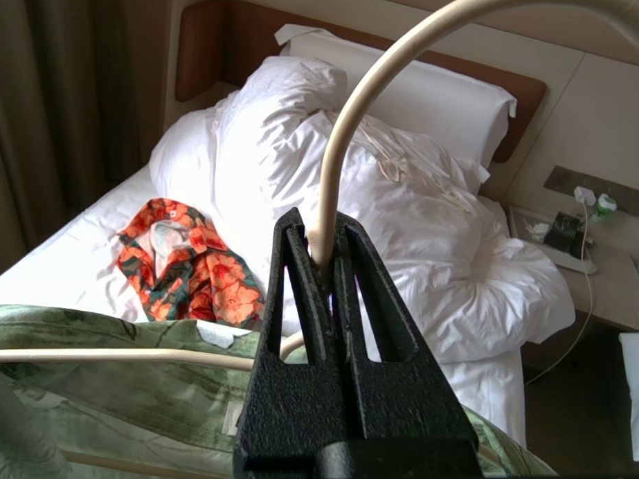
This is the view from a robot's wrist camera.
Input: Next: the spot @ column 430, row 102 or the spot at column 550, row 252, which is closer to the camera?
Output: The spot @ column 430, row 102.
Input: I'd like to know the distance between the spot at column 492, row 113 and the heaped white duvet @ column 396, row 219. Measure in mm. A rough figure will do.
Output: 573 millimeters.
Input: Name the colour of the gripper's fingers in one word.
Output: Black
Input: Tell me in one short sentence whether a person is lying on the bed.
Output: No, nobody is lying on the bed.
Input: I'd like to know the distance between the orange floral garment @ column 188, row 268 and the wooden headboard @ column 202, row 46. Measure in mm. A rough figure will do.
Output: 883 millimeters.
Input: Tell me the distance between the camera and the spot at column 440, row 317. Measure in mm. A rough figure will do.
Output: 980 millimeters.
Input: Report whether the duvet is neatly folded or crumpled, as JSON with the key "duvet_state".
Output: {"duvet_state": "crumpled"}
